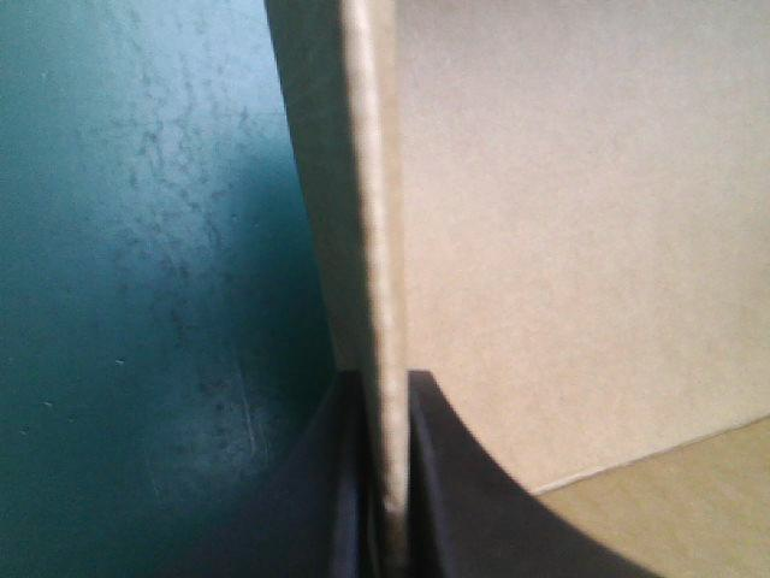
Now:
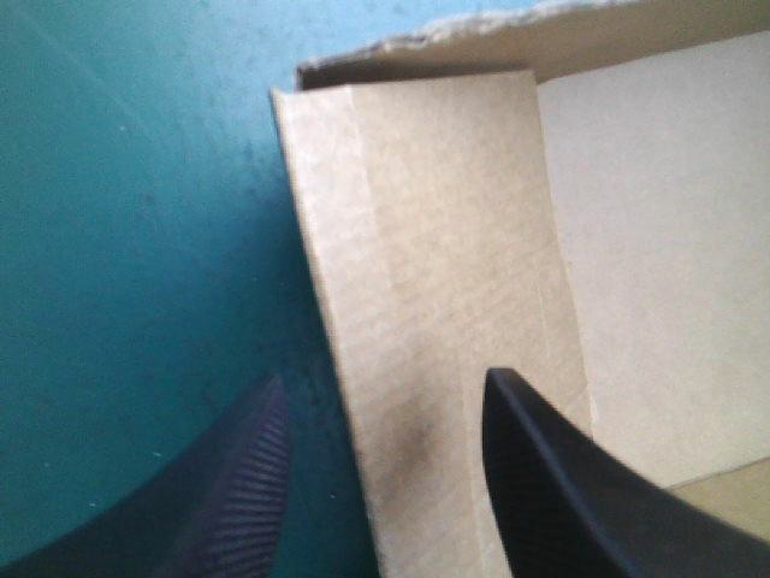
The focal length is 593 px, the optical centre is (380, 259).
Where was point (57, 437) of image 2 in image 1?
[32, 338]
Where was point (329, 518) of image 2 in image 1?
[270, 449]
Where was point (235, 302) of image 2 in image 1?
[218, 238]
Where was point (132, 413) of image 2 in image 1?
[109, 325]
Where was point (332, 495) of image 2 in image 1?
[277, 427]
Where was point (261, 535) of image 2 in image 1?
on the gripper
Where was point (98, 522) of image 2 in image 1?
on the gripper
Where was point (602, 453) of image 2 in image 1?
on the gripper
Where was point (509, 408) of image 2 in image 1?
on the gripper
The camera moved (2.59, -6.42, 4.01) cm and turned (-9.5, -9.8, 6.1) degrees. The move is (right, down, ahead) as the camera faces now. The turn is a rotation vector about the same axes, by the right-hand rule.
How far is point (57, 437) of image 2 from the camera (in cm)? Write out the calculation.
In image 1: (32, 338)
Lens distortion: small
With the camera's turn undone = (32, 338) rotated by (9.5, 9.8, -6.1) degrees = (164, 265)
Parallax in y = 265 - 437 = -172 px
Pixels from centre = 265 - 259 = 6 px
Depth = (focal length * move down - pixels from centre * move ahead) / parallax = (593 * (-6.42) - 6 * 4.01) / (-172) = (-3807.06 - 24.06) / (-172) = -3831.12 / (-172) = 22.3 cm
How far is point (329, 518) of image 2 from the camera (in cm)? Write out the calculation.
In image 1: (270, 449)
Lens distortion: small
With the camera's turn undone = (270, 449) rotated by (9.5, 9.8, -6.1) degrees = (389, 348)
Parallax in y = 348 - 518 = -170 px
Pixels from centre = 348 - 259 = 89 px
Depth = (focal length * move down - pixels from centre * move ahead) / parallax = (593 * (-6.42) - 89 * 4.01) / (-170) = (-3807.06 - 356.89) / (-170) = -4163.95 / (-170) = 24.5 cm
